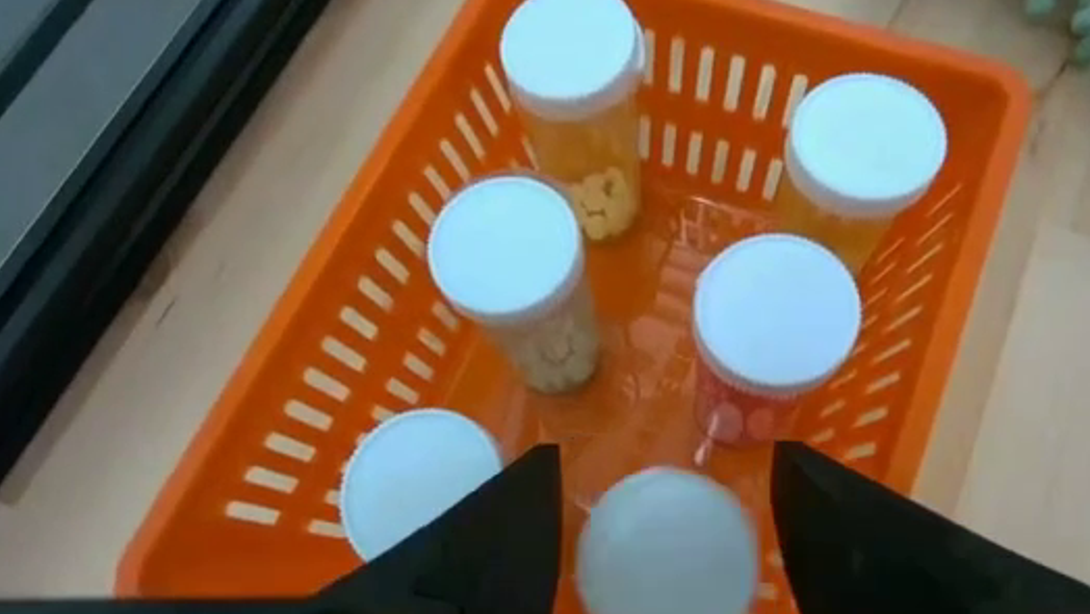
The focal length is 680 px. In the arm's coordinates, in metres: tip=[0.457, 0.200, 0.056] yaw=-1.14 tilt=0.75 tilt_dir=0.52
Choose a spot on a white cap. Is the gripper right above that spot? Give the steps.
White cap: at (868, 142)
Going straight down, the gripper lands at: (674, 474)
Offset right in the image ≈ 0.035 m
Offset up in the image ≈ 0.053 m
Image right, in the arm's axes = (cos(yaw), sin(yaw)) = (cos(-1.14), sin(-1.14)) = (0.418, -0.909)
Image up, in the arm's axes = (-sin(yaw), cos(yaw)) = (0.909, 0.418)
Move = offset right * image right + offset up * image up = 0.035 * (0.418, -0.909) + 0.053 * (0.909, 0.418) = (0.063, -0.010) m
Target = tip + move = (0.457, 0.200) + (0.063, -0.010) = (0.520, 0.190) m
Distance to move = sqrt(0.063^2 + (-0.010)^2) = 0.064 m
Lined up (within 0.02 m)? 0.064 >= 0.02, so no
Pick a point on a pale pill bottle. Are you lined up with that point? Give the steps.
Pale pill bottle: at (573, 38)
Going straight down, the gripper lands at: (674, 474)
Offset right in the image ≈ -0.015 m
Offset up in the image ≈ 0.077 m
Image right, in the arm's axes = (cos(yaw), sin(yaw)) = (cos(-1.14), sin(-1.14)) = (0.418, -0.909)
Image up, in the arm's axes = (-sin(yaw), cos(yaw)) = (0.909, 0.418)
Move = offset right * image right + offset up * image up = -0.015 * (0.418, -0.909) + 0.077 * (0.909, 0.418) = (0.064, 0.046) m
Target = tip + move = (0.457, 0.200) + (0.064, 0.046) = (0.521, 0.246) m
Distance to move = sqrt(0.064^2 + 0.046^2) = 0.079 m
Lined up (within 0.02 m)? 0.079 >= 0.02, so no
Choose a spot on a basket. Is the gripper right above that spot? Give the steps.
Basket: at (365, 352)
Going straight down, the gripper lands at: (674, 474)
Offset right in the image ≈ -0.064 m
Offset up in the image ≈ 0.031 m
Image right, in the arm's axes = (cos(yaw), sin(yaw)) = (cos(-1.14), sin(-1.14)) = (0.418, -0.909)
Image up, in the arm's axes = (-sin(yaw), cos(yaw)) = (0.909, 0.418)
Move = offset right * image right + offset up * image up = -0.064 * (0.418, -0.909) + 0.031 * (0.909, 0.418) = (0.001, 0.071) m
Target = tip + move = (0.457, 0.200) + (0.001, 0.071) = (0.458, 0.271) m
Distance to move = sqrt(0.001^2 + 0.071^2) = 0.071 m
Lined up (within 0.02 m)? 0.071 >= 0.02, so no
